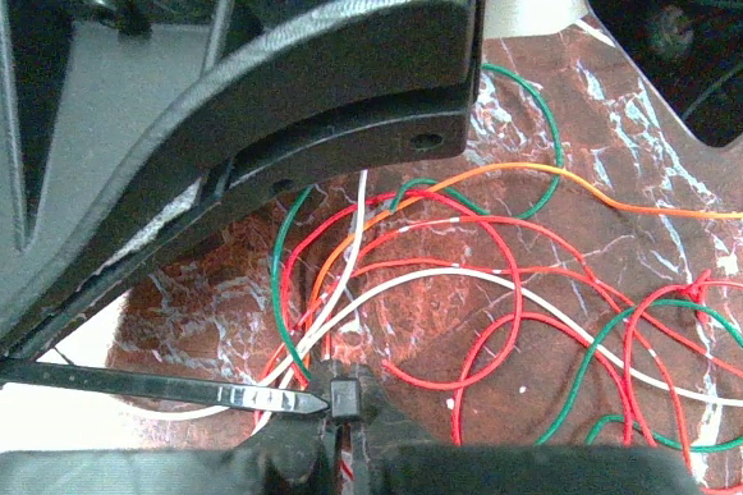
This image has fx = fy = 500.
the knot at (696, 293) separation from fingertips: 13.6 cm.
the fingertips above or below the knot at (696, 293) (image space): Below.
